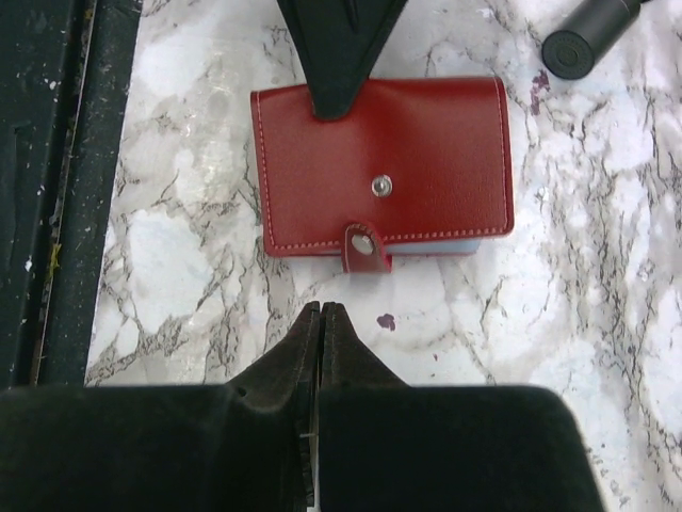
> Is the width of the red card holder seen at (406, 176) smaller than 1.8 inches?
a: No
b: Yes
a
> What horizontal direction, left or right, takes the red card holder seen at (406, 176) to the dark cylinder seen at (571, 50) in this picture?
a: left
b: right
b
> When the dark cylinder seen at (571, 50) is moved to the small metal snap seen at (382, 186), does it go right or left in the photo?
a: right
b: left
b
> Image-space vertical direction needed to move the dark cylinder seen at (571, 50) onto the red card holder seen at (406, 176): up or down?
a: up
b: down
b
